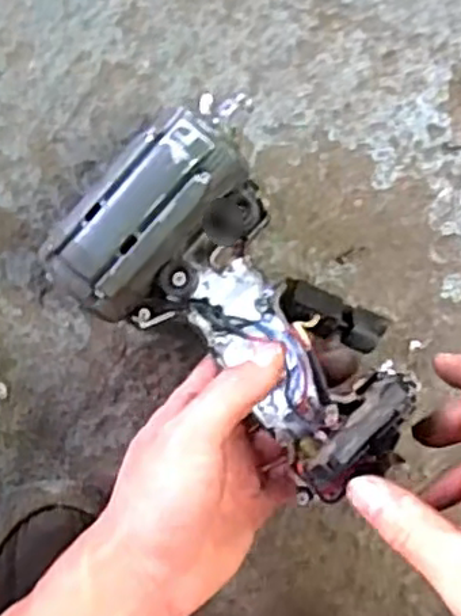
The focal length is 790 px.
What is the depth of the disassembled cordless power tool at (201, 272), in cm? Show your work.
Edge pixels: (92, 188), (400, 461)
Physical size parallel to the image plane ~ 21.6 cm
Apparent size = sqrt((400 - 92)**2 + (461 - 188)**2) = 412 px
Distance from the camera = focal length * physical size / apparent size = 790 * 21.6 / 412 = 41.4 cm
